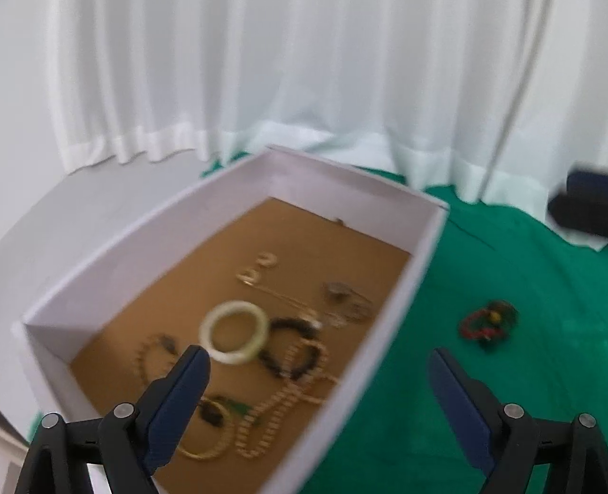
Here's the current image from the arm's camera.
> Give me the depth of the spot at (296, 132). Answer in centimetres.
61.5 cm
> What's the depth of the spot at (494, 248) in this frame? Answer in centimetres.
45.7 cm
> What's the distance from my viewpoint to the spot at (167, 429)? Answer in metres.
0.066 m
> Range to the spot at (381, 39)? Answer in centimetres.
46.1 cm
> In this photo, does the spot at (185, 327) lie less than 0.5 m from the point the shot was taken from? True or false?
True
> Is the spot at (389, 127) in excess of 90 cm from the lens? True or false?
False
